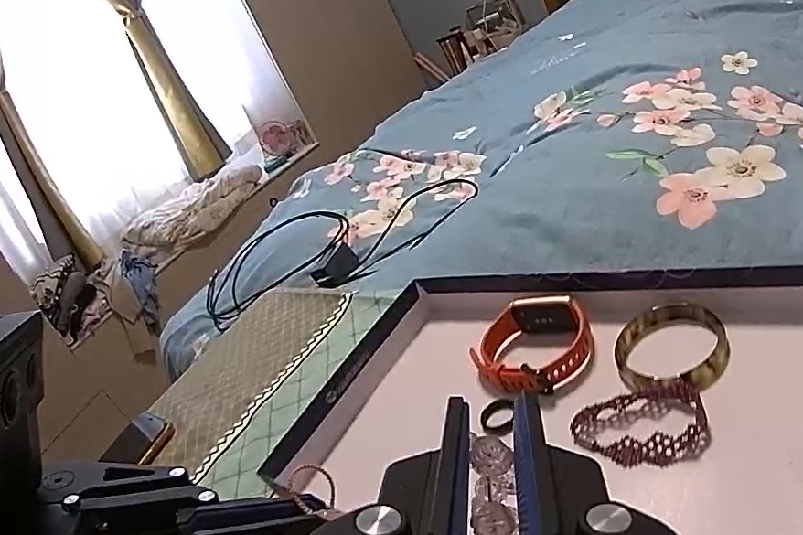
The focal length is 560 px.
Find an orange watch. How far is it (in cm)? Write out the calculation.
Pixel: (547, 313)
Edge pixels: (494, 389), (578, 305)
Span in the image = √((578 - 494)² + (389 - 305)²) = 119 px
Physical span ≈ 7.0 cm
Distance from the camera = focal length × physical span / span in the image = 560 × 7.0 / 119 = 32.9 cm
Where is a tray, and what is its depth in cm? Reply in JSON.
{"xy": [776, 478], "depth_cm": 20.9}
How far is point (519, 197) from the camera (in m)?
0.646
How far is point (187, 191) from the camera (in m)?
2.292
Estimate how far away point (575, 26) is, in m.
1.528
